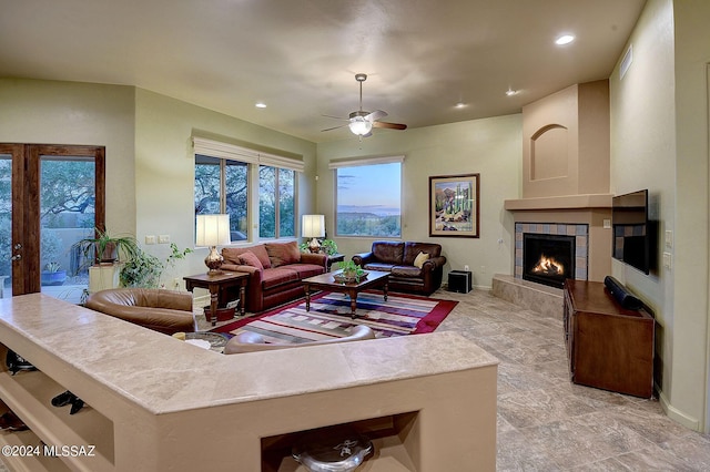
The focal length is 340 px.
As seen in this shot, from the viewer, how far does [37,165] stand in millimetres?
4414

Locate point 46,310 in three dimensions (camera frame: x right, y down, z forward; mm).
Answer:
(-1298, 315, 1431)

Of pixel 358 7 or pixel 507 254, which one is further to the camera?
pixel 507 254

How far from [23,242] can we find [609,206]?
7515mm

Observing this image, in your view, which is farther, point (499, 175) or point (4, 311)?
point (499, 175)

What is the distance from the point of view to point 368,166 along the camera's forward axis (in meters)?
7.53

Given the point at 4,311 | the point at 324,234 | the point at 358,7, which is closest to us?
the point at 4,311

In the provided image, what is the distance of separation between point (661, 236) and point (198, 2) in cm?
409

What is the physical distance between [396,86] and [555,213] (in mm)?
2981

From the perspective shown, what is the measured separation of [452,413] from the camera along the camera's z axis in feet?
2.90

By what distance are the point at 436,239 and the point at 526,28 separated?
4133 millimetres

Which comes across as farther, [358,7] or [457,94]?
[457,94]

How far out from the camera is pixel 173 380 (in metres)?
0.81

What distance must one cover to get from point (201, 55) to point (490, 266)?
5.49 meters

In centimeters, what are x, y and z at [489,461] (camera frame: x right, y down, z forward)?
(36, 60, 91)

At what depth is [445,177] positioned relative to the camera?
21.9 ft

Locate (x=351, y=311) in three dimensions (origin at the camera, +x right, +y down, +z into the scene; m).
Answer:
(-0.05, 1.06, 4.74)

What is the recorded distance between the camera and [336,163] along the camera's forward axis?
306 inches

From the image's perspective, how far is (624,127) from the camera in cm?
379

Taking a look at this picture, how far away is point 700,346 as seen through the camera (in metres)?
2.21

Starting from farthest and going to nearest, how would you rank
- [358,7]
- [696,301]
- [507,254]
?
[507,254] > [358,7] > [696,301]

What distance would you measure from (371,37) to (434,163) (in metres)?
3.73

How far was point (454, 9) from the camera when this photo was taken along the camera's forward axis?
2.92 m
